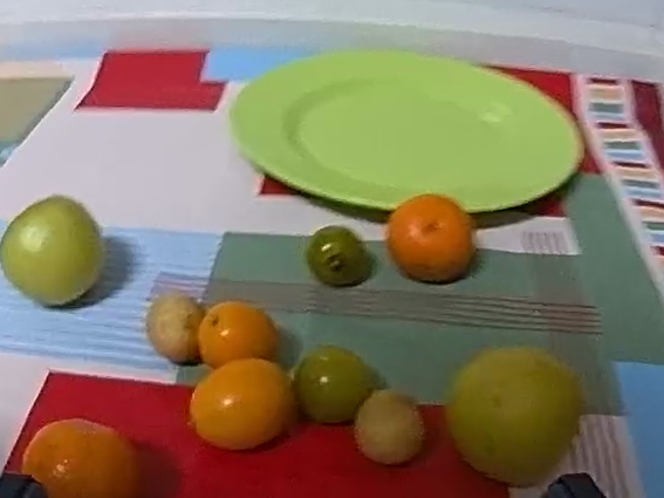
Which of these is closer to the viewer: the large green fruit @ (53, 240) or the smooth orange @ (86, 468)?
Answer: the smooth orange
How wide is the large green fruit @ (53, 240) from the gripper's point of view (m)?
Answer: 0.05 m
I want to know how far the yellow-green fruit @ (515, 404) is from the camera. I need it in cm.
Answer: 23 cm
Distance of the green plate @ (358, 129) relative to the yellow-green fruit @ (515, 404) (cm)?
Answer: 27 cm
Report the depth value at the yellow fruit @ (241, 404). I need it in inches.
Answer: 10 in
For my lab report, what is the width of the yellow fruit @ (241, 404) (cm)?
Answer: 4 cm
